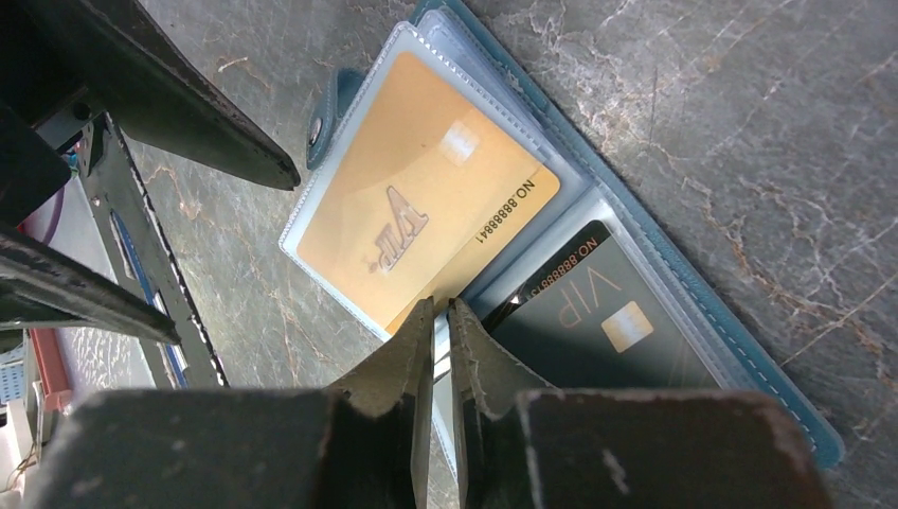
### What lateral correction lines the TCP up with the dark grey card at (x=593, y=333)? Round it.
4 centimeters to the right

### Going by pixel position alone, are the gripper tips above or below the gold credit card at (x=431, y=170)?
below

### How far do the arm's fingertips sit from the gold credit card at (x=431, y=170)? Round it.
4 centimeters

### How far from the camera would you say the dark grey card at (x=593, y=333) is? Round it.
12 centimeters

